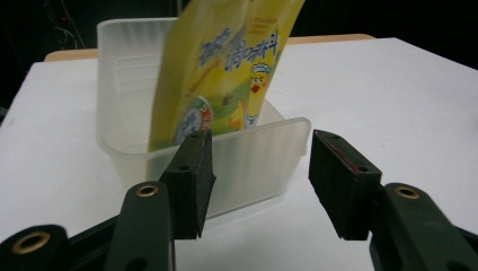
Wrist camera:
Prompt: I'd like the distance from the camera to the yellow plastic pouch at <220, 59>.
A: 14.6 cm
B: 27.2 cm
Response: A

